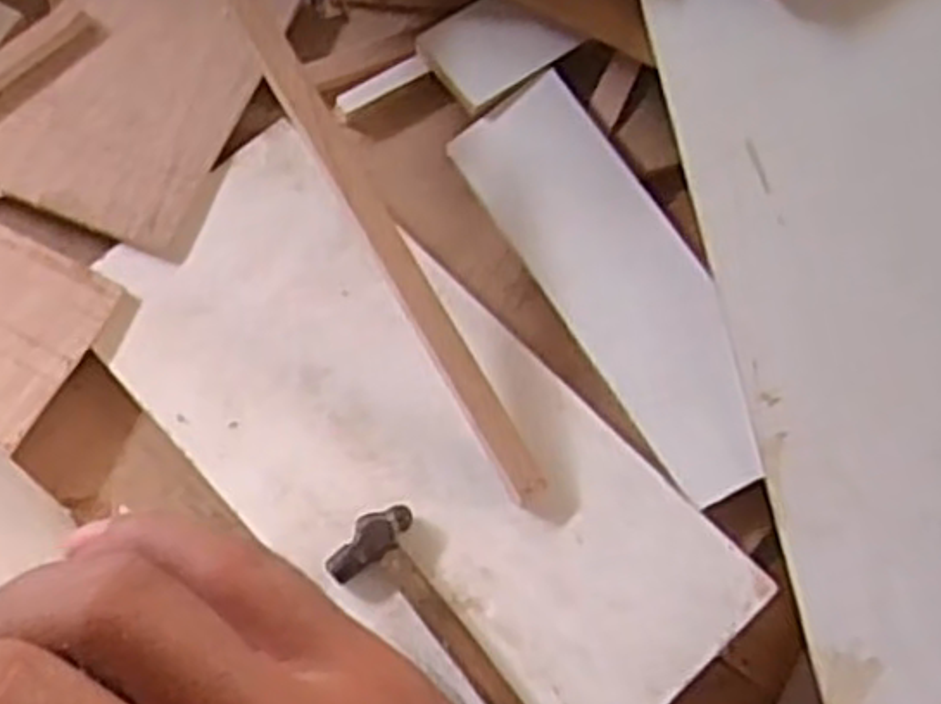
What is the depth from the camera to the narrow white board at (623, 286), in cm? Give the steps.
Opposite edges: (502, 105), (760, 479)
Actual size across the line of sight ~ 31.5 cm
Apparent size = sqrt((760 - 502)**2 + (479 - 105)**2) = 454 px
Focal length ~ 1100 px
Depth = focal length * actual size / apparent size = 1100 * 31.5 / 454 = 76.3 cm
